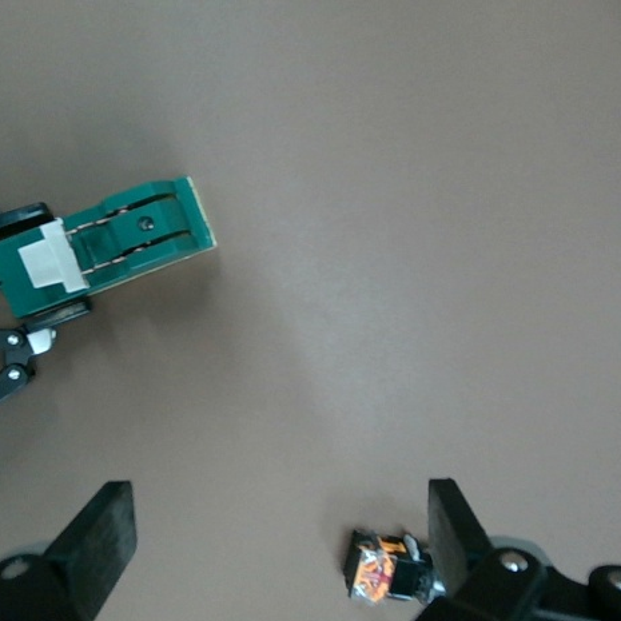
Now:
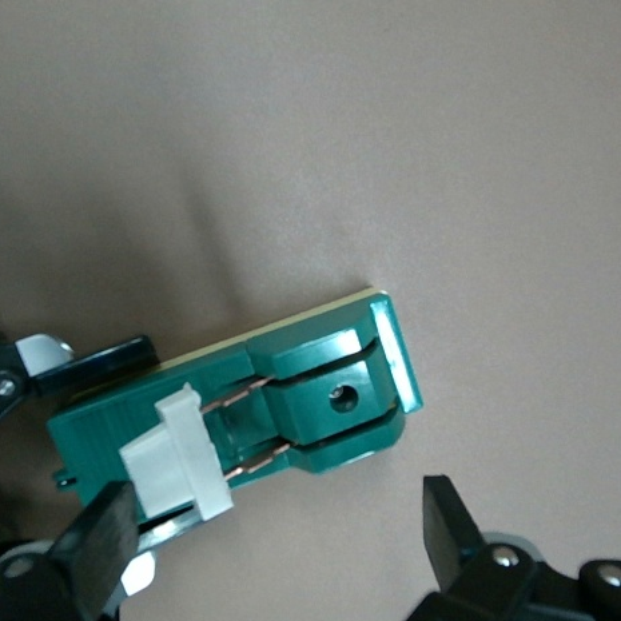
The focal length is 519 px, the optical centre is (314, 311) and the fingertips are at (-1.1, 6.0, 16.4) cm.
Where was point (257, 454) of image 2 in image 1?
[105, 265]
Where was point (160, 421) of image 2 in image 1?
[41, 235]
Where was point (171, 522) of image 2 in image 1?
[67, 309]
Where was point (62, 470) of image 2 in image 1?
out of view
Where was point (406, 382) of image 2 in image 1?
[203, 229]
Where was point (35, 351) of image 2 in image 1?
out of view
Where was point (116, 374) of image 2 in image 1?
[27, 223]
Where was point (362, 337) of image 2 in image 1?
[157, 188]
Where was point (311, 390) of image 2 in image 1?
[125, 218]
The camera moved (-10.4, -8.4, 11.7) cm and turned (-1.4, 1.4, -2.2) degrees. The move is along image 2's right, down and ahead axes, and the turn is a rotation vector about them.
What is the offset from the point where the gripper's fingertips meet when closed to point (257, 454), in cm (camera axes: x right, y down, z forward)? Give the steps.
Same point in image 1: (105, 265)
Lens distortion: small
Without the rotation = (105, 265) rotated by (1.4, -1.4, 2.2) degrees = (92, 243)
Disparity in y = 243 − 454 = -211 px
Pixels from centre = 243 − 311 = -68 px
Depth = (focal length × move down − pixels from centre × move ahead) ÷ disparity = (519 × (-8.4) − (-68) × 11.7) ÷ (-211) = (-4359.6 − (-795.6)) ÷ (-211) = -3564 ÷ (-211) = 16.9 cm
Right of the camera = (x − centre x) × depth ÷ focal length = (257 − 314) × 16.9 ÷ 519 = -1.9 cm
Down from the camera = (y − centre y) × depth ÷ focal length = (454 − 311) × 16.9 ÷ 519 = 4.7 cm
From the fingertips = (right, down, depth) − fingertips = (-1.9, 4.7, 16.9) − (-1.1, 6.0, 16.4) = (-0.8, -1.3, 0.5) cm
If I closed now, would that point be between the fingertips? maybe
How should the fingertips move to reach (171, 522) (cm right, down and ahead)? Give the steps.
Same point in image 1: (67, 309)
Lens distortion: small
Without the rotation = (67, 309) rotated by (1.4, -1.4, 2.2) degrees = (52, 286)
Disparity in y = 286 − 522 = -236 px
Pixels from centre = 286 − 311 = -25 px
Depth = (focal length × move down − pixels from centre × move ahead) ÷ disparity = (519 × (-8.4) − (-25) × 11.7) ÷ (-236) = (-4359.6 − (-292.5)) ÷ (-236) = -4067.1 ÷ (-236) = 17.2 cm
Right of the camera = (x − centre x) × depth ÷ focal length = (171 − 314) × 17.2 ÷ 519 = -4.7 cm
Down from the camera = (y − centre y) × depth ÷ focal length = (522 − 311) × 17.2 ÷ 519 = 7.0 cm
From the fingertips = (right, down, depth) − fingertips = (-4.7, 7.0, 17.2) − (-1.1, 6.0, 16.4) = (-3.6, 1.0, 0.8) cm
If I closed now, would that point be between the fingertips? maybe
